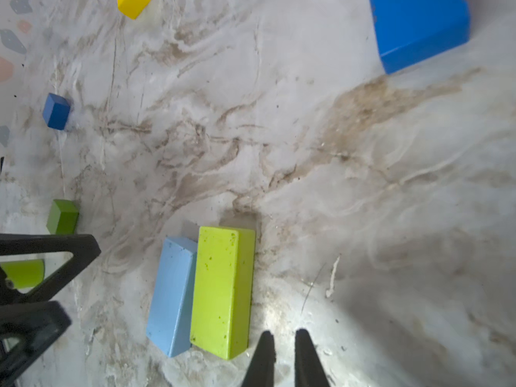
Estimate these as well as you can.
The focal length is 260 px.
The lime brick located at column 224, row 270 measures 0.032 meters across.
Of the light-blue block located at column 170, row 315 and the green block located at column 64, row 212, the lower depth value goes to the light-blue block.
The lime brick located at column 224, row 270 sits 0.133 meters from the camera.
